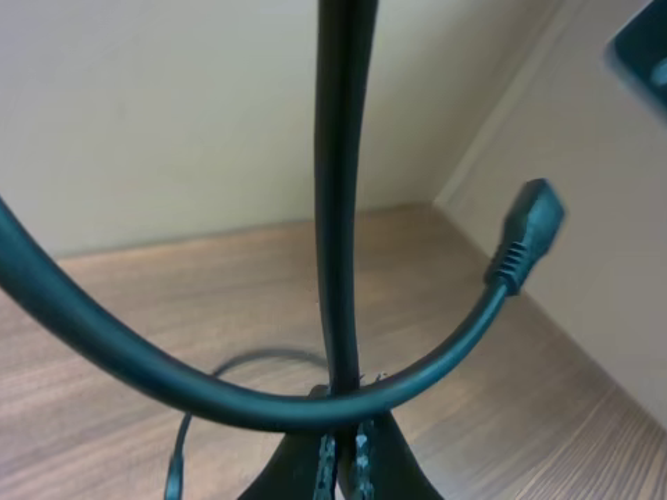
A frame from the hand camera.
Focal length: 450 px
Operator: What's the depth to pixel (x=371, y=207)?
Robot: Estimated at 89.4 centimetres.
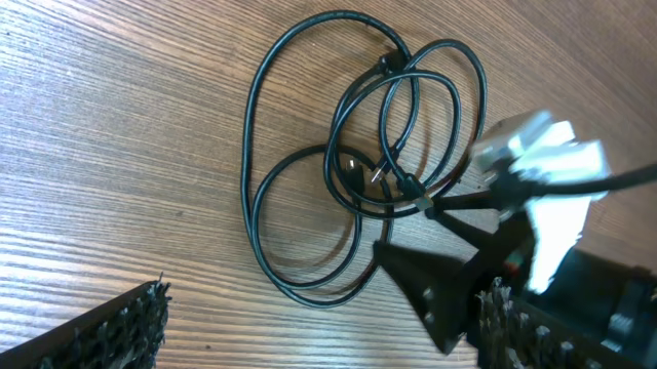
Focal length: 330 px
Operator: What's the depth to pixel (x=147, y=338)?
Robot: Estimated at 8.6 centimetres.
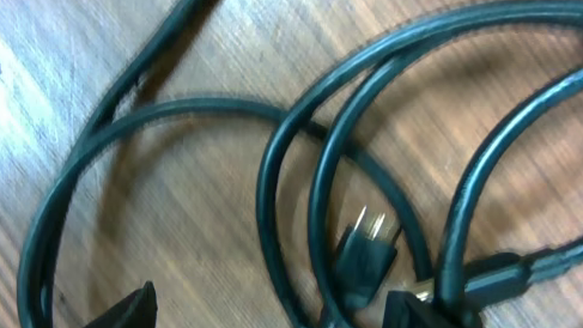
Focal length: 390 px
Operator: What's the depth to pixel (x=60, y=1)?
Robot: Estimated at 11.7 centimetres.
